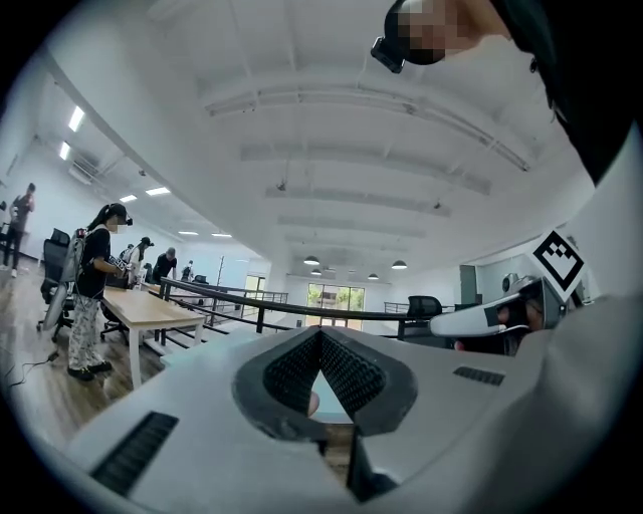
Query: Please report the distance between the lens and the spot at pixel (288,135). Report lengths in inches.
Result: 87.9 in.
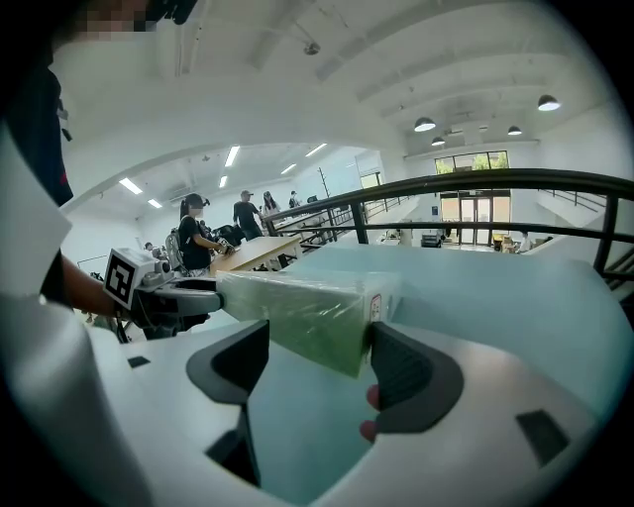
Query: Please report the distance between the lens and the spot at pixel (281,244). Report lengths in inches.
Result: 51.9 in.
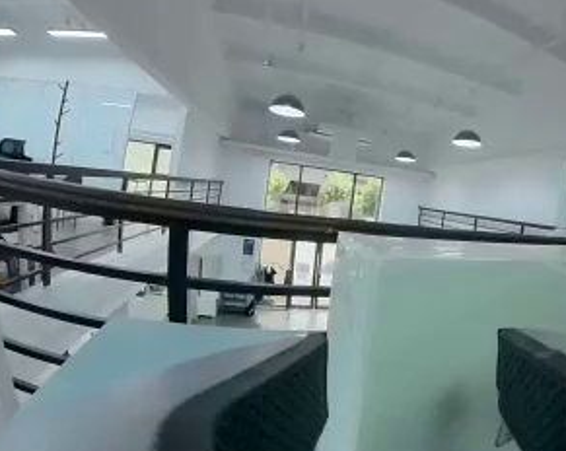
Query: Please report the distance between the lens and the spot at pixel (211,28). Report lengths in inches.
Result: 175.1 in.
